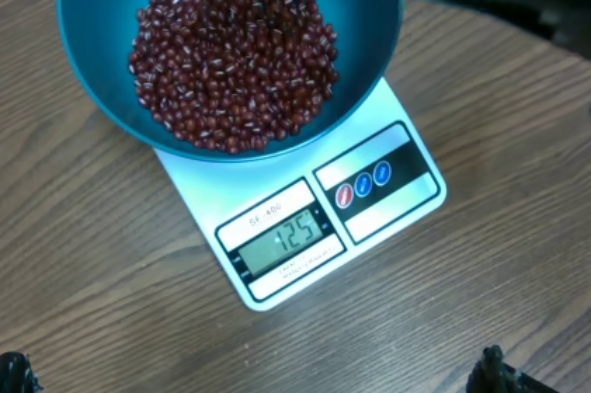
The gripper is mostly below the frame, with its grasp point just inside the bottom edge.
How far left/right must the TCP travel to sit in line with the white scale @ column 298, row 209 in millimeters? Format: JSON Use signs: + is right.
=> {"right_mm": 26}
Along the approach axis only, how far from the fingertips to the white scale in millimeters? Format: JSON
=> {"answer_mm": 194}
